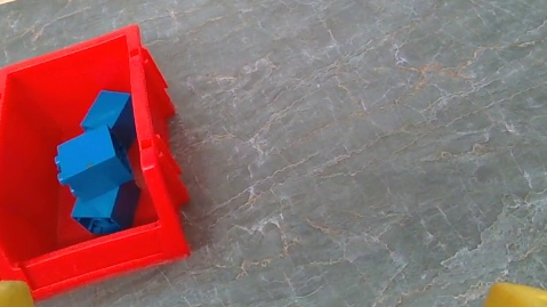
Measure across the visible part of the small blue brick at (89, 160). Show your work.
Actual span ≈ 4.2 cm
Endpoints: (79, 136), (103, 192)
Apparent span = √((103 - 79)² + (192 - 136)²) = 61 px
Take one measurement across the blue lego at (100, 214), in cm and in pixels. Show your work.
Actual span ≈ 4.4 cm
Endpoints: (77, 222), (137, 202)
Apparent span = √((137 - 77)² + (222 - 202)²) = 63 px
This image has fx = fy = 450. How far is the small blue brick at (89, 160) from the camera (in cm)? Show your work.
Depth = focal length · actual span / apparent span = 450 · 4.2 / 61 = 31.0 cm
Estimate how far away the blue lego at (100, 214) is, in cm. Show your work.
Depth = focal length · actual span / apparent span = 450 · 4.4 / 63 = 31.4 cm
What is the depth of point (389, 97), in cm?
35.9
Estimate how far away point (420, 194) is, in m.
0.308
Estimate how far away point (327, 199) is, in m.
0.321
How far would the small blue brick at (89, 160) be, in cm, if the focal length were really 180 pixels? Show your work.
Depth = focal length · actual span / apparent span = 180 · 4.2 / 61 = 12.4 cm
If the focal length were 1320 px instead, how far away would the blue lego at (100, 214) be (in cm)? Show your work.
Depth = focal length · actual span / apparent span = 1320 · 4.4 / 63 = 92.2 cm
